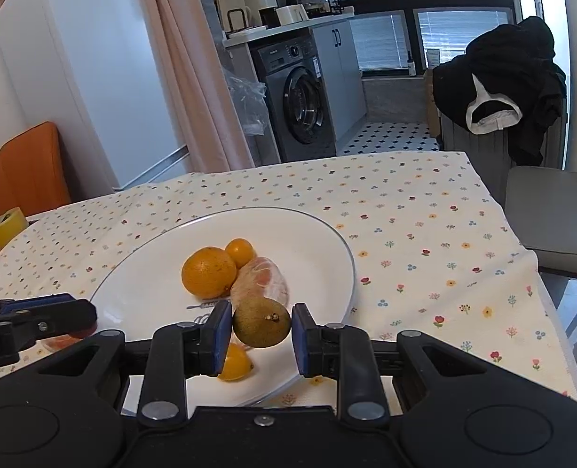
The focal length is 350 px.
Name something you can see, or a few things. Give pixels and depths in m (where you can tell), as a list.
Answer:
- small yellow fruit (235, 362): 0.199 m
- grey chair (574, 217)
- brown-green round fruit (262, 322): 0.128 m

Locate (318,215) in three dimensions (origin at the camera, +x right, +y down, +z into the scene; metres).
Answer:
(0.031, -0.019, 0.356)

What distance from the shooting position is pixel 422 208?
323 mm

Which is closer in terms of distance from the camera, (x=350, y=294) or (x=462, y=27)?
(x=350, y=294)

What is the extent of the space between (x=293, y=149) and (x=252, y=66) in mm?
499

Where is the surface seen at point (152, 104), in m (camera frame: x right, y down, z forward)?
(-0.460, -0.443, 1.075)

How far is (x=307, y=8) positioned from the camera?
2.124 meters

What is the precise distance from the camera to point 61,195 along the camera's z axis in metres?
0.964

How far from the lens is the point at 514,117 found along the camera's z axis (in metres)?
0.808

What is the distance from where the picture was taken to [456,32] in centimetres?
202.6

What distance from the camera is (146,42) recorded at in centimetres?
99.9

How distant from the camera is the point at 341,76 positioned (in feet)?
7.219

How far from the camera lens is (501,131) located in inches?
35.44

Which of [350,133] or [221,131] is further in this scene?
[350,133]

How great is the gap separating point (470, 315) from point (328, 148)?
1.994 metres

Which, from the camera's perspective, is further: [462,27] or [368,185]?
[462,27]

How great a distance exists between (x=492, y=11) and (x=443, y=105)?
67.00 inches

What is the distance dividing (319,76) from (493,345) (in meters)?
2.028
